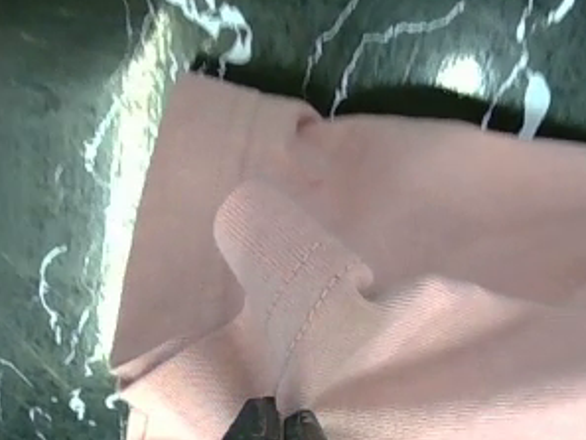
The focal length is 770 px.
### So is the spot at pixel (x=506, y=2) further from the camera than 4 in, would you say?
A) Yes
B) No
A

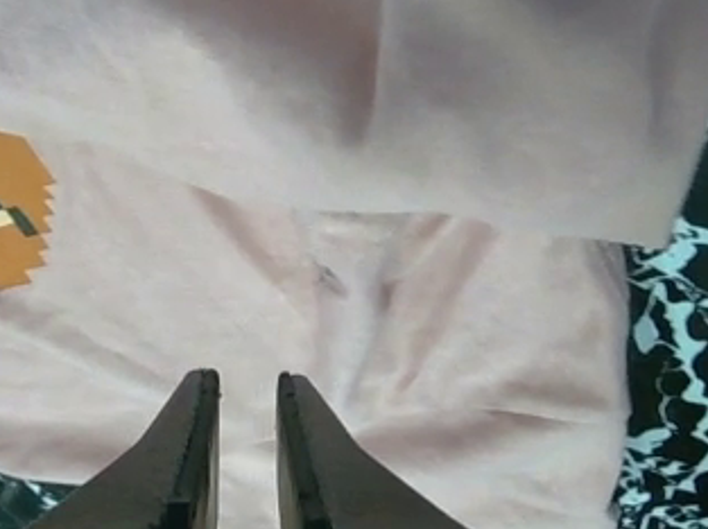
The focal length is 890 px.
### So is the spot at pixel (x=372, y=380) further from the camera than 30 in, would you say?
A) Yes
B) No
B

